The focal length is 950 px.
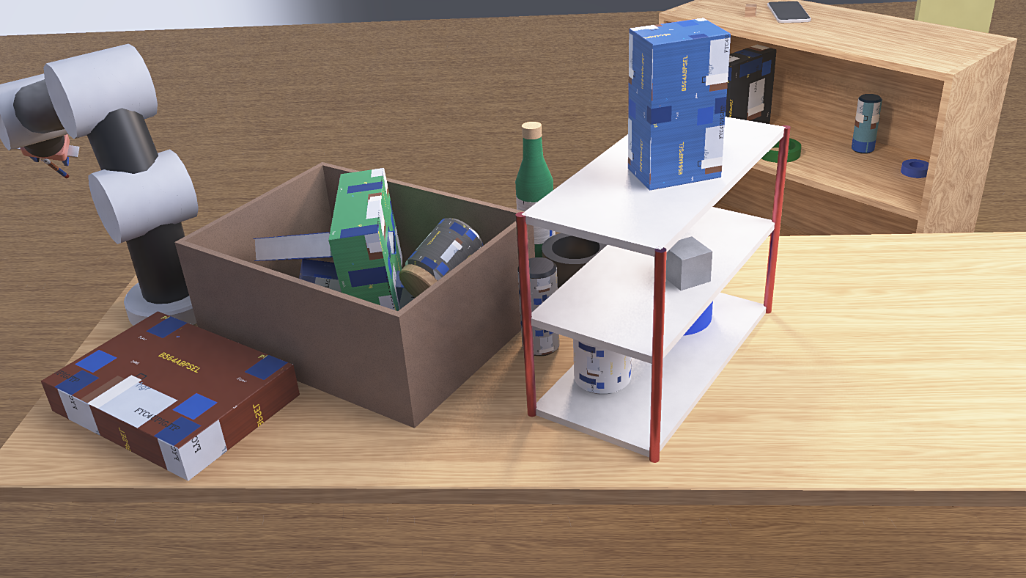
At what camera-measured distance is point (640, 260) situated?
4.104ft

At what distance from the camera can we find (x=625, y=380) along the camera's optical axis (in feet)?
4.049

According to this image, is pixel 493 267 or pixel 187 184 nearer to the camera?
pixel 493 267

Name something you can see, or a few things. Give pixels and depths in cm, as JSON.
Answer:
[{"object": "box", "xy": [677, 102], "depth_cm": 106.4}]

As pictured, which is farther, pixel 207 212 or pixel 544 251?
pixel 207 212

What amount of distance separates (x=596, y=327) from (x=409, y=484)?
0.951 ft

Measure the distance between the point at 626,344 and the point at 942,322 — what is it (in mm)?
547

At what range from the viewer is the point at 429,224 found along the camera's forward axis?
4.759 feet

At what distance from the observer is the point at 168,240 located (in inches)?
55.29

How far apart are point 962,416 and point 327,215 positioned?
98.2cm

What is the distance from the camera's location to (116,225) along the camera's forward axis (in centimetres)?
134.8

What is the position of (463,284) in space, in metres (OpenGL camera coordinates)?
(-0.064, 0.006, -1.231)

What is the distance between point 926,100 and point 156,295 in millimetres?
1739

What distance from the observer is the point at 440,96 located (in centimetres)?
460.6

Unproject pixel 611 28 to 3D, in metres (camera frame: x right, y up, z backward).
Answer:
(0.559, 1.479, -5.405)

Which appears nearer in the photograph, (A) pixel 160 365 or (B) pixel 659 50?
(B) pixel 659 50

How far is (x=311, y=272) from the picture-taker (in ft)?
4.321

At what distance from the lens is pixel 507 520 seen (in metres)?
2.187
